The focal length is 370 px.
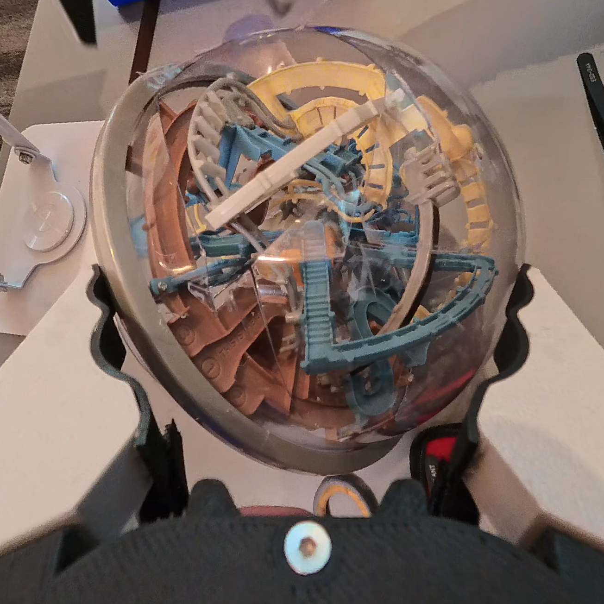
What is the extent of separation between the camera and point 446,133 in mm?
135

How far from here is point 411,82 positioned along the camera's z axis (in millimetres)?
139

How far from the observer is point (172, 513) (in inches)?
11.30

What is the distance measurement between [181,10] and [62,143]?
189mm

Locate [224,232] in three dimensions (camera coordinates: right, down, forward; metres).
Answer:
(-0.026, -0.024, 0.125)

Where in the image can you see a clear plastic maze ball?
(299, 229)

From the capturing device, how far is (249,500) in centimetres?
29.0

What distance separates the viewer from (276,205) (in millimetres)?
126

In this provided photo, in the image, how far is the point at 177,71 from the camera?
138 mm

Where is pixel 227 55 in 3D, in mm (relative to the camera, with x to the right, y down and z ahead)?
(-29, -98, 145)

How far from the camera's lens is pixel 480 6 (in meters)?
0.298

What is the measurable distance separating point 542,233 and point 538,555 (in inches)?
10.28

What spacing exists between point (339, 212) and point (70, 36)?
494mm

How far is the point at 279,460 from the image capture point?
128 mm

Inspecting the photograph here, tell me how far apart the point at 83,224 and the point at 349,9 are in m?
0.324
